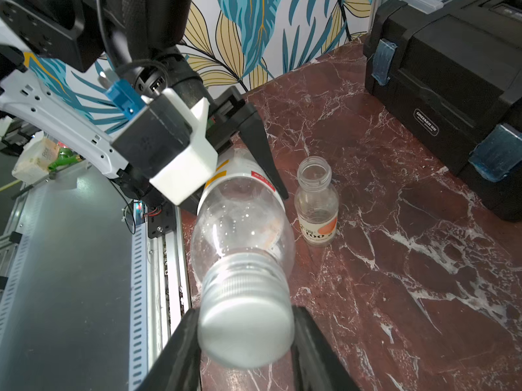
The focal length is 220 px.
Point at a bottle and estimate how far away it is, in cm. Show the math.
Location: (315, 196)
Edges: (294, 201), (338, 201)
Size in pixels = 338 - 294 = 44 px
True size ≈ 6.2 cm
Distance from the camera = focal length * true size / size in pixels = 220 * 6.2 / 44 = 31.0 cm
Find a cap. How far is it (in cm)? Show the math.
Location: (245, 330)
Edges: (200, 311), (292, 311)
Size in pixels = 292 - 200 = 92 px
True size ≈ 3.4 cm
Distance from the camera = focal length * true size / size in pixels = 220 * 3.4 / 92 = 8.1 cm
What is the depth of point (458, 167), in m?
0.381
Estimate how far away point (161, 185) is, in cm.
11.8
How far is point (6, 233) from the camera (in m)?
0.656
